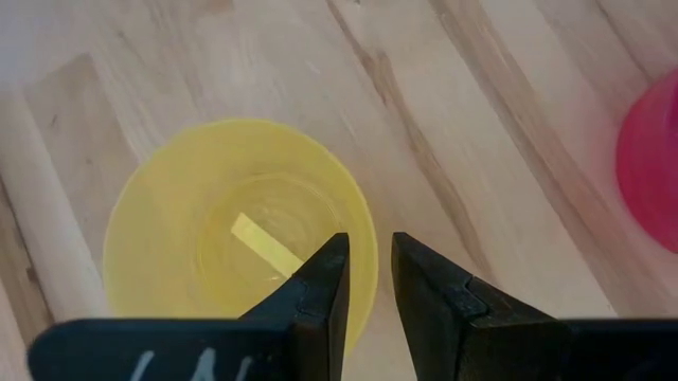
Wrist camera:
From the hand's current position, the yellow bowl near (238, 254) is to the left.
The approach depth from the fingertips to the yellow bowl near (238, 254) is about 66mm.
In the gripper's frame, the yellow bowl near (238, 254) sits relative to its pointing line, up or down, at 39mm down.
